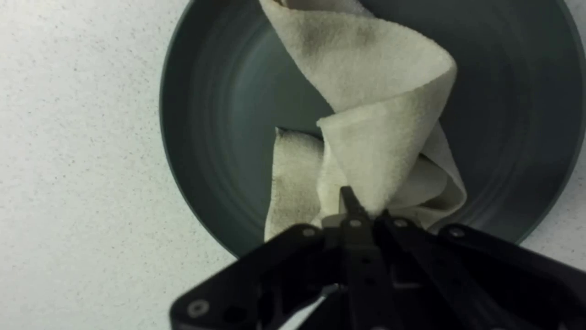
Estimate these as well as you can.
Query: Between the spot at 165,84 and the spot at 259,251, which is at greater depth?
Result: The spot at 165,84.
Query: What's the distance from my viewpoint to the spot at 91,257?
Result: 35.3 cm.
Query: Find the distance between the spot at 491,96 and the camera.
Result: 20.4 cm.
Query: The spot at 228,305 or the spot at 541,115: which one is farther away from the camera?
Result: The spot at 541,115.
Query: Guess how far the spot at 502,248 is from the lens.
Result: 11.0 cm.
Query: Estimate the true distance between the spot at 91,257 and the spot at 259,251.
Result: 32.4 cm.
